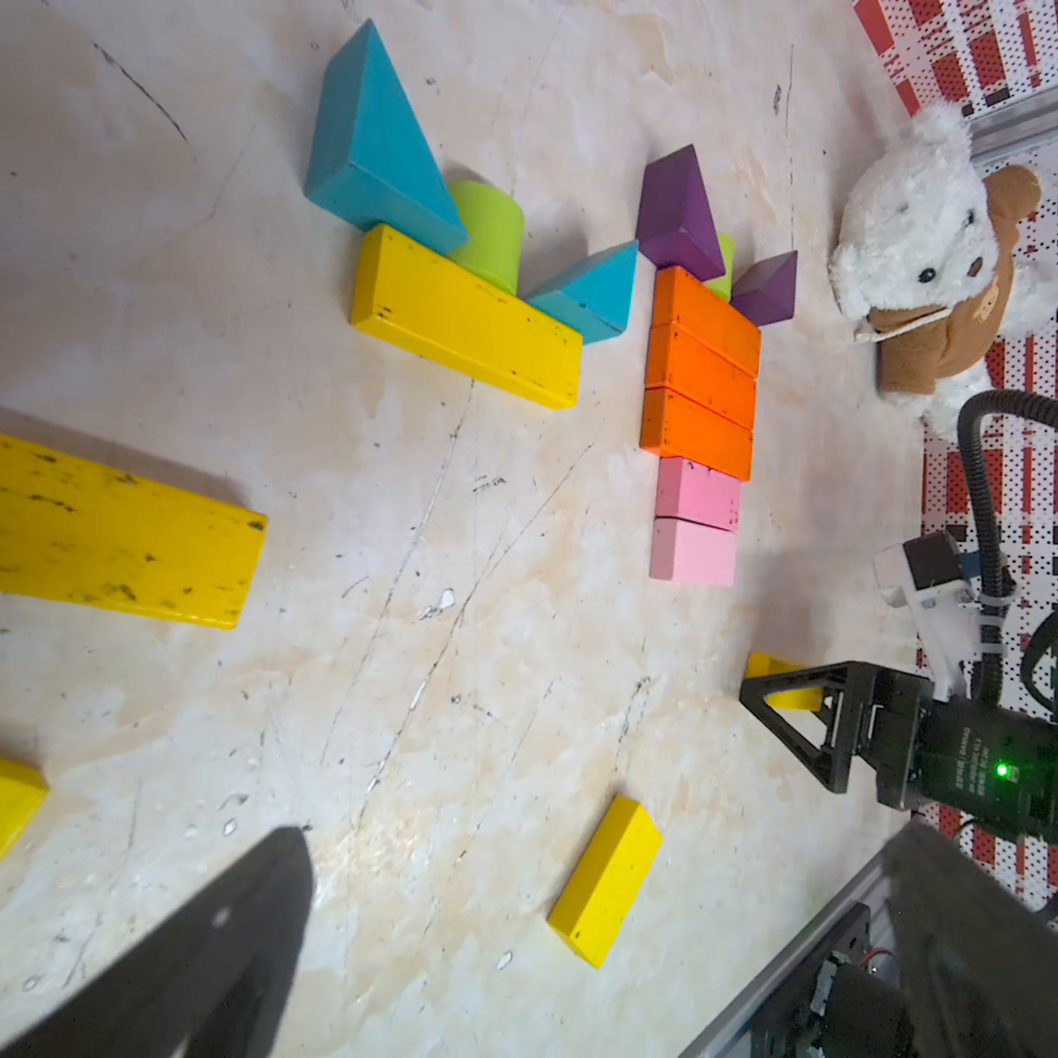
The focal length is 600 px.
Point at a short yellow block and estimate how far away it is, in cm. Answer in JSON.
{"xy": [427, 306], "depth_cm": 19.4}
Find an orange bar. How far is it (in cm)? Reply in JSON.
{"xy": [686, 431], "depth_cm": 30.6}
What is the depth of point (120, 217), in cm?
14.9
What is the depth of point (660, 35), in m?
0.309
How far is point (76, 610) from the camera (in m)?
0.144
